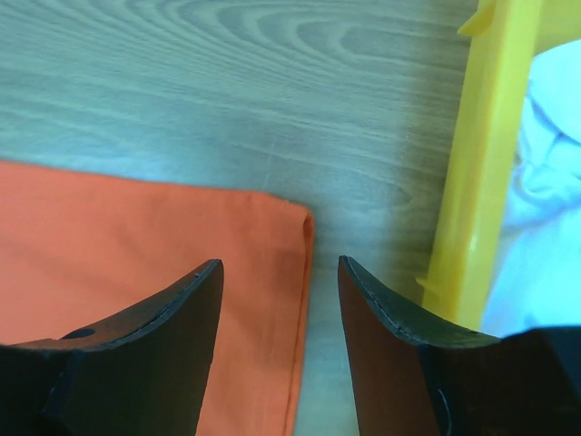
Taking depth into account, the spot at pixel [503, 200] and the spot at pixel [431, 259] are 0.07 metres apart.
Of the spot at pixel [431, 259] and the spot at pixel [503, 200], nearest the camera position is the spot at pixel [503, 200].
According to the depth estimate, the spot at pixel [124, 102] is 0.19 metres from the camera.
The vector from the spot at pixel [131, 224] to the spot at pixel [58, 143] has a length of 0.06 metres.
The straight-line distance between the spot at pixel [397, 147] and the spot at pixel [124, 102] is 0.14 metres.
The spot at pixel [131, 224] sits 0.19 metres from the camera.
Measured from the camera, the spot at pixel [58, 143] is 0.19 metres away.
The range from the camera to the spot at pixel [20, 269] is 0.19 metres.
